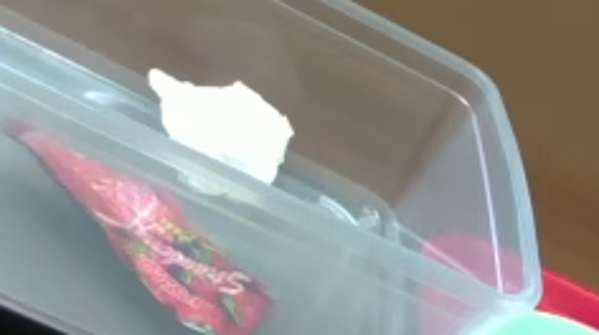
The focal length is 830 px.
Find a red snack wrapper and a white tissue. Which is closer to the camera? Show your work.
Red snack wrapper: pixel (199, 288), depth ≈ 28.2 cm
White tissue: pixel (222, 123), depth ≈ 37.7 cm
Comparison: 28.2 < 37.7
Closer to the camera: red snack wrapper
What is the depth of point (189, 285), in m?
0.281
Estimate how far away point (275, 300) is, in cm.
27.7
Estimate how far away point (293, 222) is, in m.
0.249
